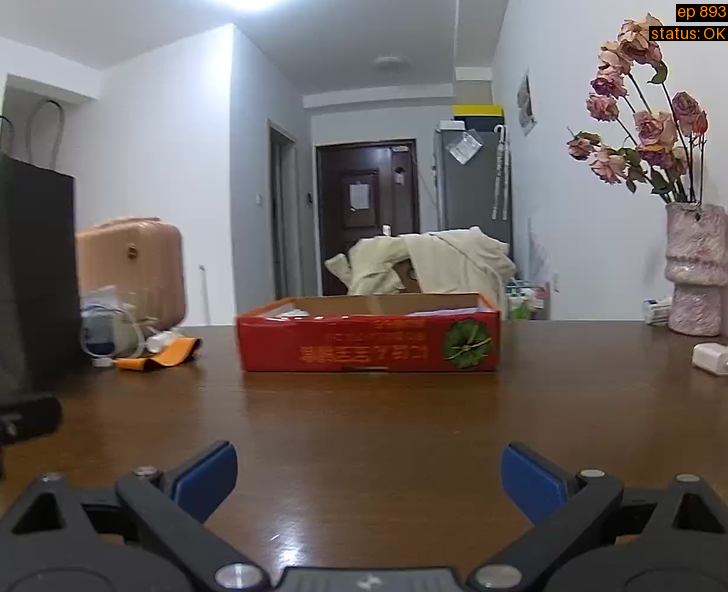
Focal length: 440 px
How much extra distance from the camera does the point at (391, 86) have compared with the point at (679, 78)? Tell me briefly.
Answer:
Estimated 381.2 cm.
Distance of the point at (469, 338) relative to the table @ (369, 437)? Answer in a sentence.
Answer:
The distance is about 21.4 cm.
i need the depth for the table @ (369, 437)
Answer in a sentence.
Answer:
It's 33.8 cm away.
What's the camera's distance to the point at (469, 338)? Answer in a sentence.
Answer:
It's 50.5 cm away.
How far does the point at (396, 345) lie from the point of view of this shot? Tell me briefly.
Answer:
52.0 cm.
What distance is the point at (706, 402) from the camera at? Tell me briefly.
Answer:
Looks like 33.5 cm.
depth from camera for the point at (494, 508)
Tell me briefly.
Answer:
Roughly 22.5 cm from the viewpoint.
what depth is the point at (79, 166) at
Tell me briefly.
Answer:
Roughly 313.8 cm from the viewpoint.
